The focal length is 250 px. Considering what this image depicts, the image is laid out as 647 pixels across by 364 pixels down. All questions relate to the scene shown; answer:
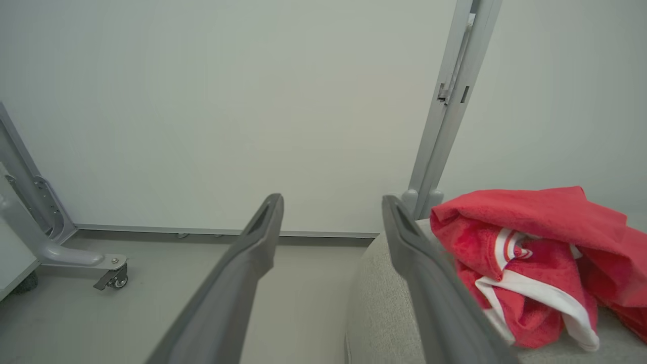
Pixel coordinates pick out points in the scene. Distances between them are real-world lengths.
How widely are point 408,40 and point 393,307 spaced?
0.471m

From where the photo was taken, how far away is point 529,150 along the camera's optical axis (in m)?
0.597

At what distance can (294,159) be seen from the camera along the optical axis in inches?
23.65

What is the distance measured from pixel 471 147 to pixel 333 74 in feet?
1.234

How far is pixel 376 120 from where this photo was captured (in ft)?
1.826

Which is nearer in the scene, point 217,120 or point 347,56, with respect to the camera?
point 347,56

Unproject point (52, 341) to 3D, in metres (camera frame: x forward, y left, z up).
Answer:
(0.496, 0.589, -0.348)

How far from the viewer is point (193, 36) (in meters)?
0.460

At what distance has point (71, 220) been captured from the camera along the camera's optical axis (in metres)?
0.681

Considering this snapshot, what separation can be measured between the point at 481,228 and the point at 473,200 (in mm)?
30

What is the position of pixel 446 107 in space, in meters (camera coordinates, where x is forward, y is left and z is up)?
(0.553, -0.278, 0.167)

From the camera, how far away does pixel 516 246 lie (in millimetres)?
222

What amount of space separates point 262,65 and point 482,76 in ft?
1.506

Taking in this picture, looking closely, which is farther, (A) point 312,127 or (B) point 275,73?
(A) point 312,127

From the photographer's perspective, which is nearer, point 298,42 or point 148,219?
point 298,42

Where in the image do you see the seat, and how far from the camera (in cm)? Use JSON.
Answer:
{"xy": [384, 314], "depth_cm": 29.6}

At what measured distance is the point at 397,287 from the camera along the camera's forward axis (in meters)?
0.303

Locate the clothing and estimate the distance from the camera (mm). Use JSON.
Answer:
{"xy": [530, 253], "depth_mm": 223}

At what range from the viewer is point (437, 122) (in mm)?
567
